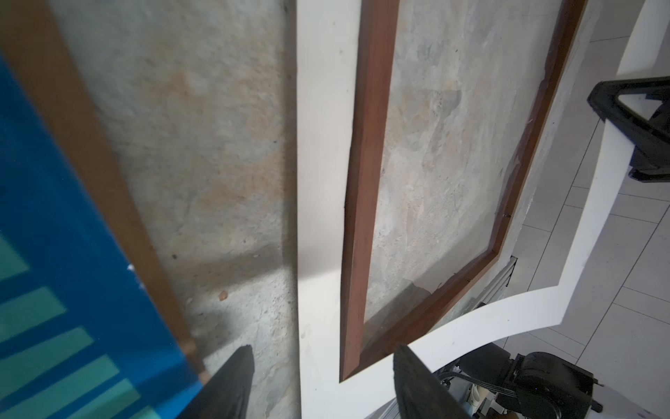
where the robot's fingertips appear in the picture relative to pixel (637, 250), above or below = below
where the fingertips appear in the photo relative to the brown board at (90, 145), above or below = below
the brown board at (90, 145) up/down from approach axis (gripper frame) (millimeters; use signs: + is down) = -78
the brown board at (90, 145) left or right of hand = left
